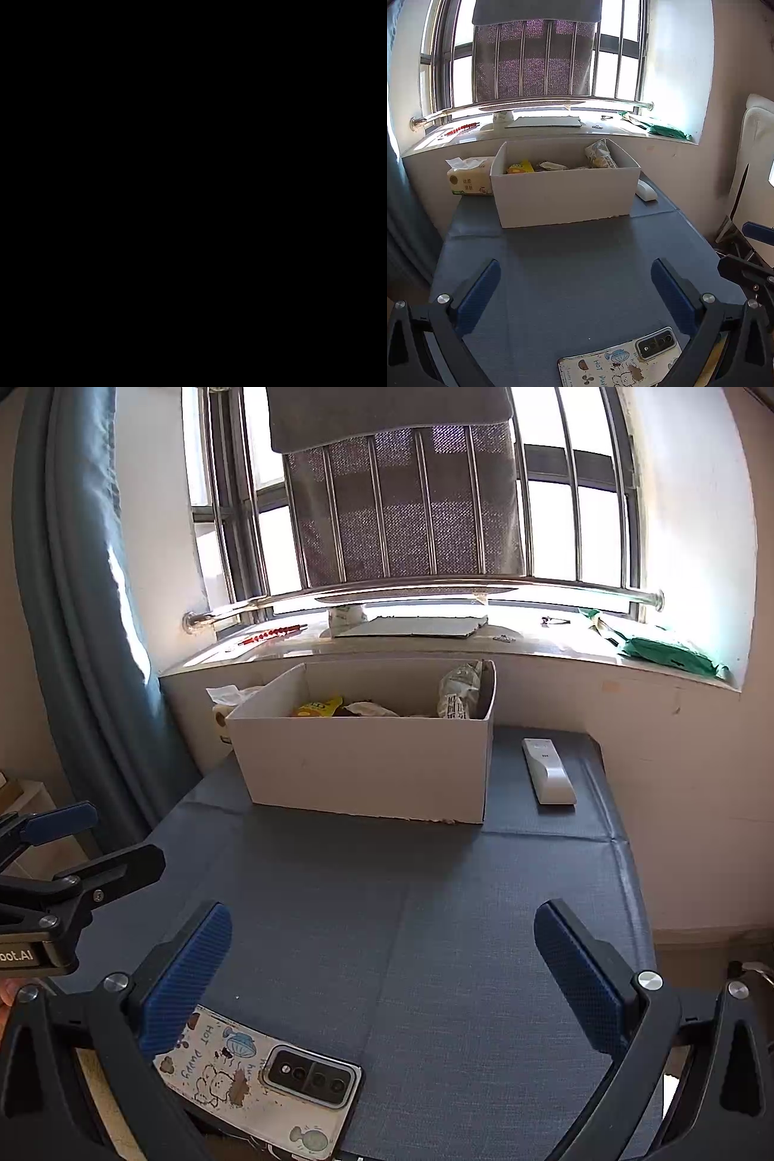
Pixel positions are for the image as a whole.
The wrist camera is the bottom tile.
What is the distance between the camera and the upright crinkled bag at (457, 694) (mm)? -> 411 mm.
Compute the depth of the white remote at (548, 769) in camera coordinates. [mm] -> 404 mm.
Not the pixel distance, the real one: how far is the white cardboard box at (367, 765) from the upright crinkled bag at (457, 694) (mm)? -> 138 mm.
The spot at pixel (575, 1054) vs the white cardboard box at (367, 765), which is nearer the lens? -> The spot at pixel (575, 1054).
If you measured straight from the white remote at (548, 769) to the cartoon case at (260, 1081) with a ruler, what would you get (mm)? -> 415 mm.
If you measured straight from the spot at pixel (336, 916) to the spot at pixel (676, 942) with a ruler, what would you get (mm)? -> 1040 mm.
